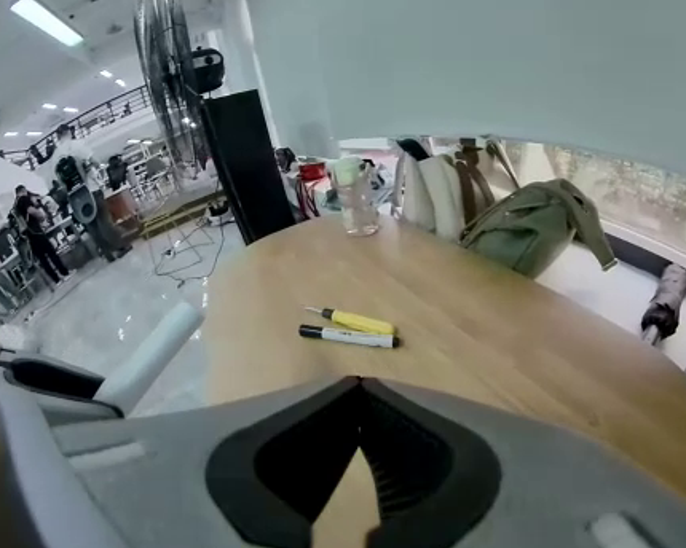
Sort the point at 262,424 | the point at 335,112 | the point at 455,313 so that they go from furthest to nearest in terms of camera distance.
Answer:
1. the point at 335,112
2. the point at 455,313
3. the point at 262,424

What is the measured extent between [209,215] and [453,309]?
9.694 ft

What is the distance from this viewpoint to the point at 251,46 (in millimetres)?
2097

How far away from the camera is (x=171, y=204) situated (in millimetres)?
3242

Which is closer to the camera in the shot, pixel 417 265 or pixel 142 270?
pixel 417 265

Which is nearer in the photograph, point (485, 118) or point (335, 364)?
point (335, 364)

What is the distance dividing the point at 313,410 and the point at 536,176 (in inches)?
37.30

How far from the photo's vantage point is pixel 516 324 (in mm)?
277

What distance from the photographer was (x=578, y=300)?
0.333m

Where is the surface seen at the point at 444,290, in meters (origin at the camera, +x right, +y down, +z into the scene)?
(0.161, 0.028, 0.365)

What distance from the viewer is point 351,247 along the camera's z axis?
54.4 cm

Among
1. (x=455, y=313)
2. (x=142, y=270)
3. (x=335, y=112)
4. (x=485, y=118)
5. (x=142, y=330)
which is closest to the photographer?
(x=455, y=313)

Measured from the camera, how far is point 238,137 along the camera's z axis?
1314 mm

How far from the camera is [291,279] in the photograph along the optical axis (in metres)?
0.487

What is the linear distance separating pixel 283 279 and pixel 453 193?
0.398 meters

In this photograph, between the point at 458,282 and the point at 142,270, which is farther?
the point at 142,270

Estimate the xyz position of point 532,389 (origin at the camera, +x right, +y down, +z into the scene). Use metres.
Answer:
(0.201, 0.129, 0.204)

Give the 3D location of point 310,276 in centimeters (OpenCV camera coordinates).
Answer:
(-6.6, 0.5, 48.4)

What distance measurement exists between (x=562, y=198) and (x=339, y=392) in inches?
17.96

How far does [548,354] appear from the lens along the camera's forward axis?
0.227 m

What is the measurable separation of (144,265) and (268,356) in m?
2.602

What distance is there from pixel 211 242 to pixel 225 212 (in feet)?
1.971

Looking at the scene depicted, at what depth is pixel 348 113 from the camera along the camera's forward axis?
101.0 cm
